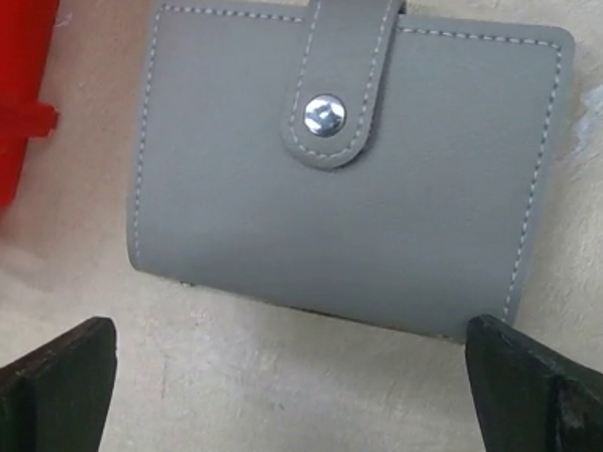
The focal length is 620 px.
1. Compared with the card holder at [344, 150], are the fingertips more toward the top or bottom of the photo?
bottom
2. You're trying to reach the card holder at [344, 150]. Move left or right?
right
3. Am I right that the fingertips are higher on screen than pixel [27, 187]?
no
